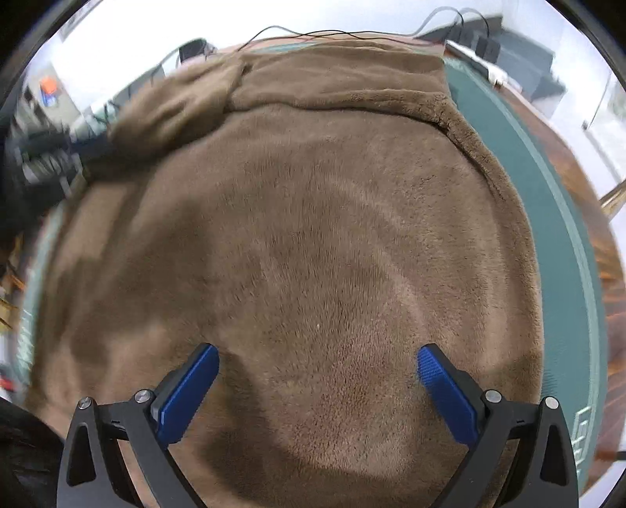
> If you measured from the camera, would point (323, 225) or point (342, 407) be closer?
Point (342, 407).
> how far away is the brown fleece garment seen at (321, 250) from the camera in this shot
128 mm.
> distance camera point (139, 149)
174 mm.
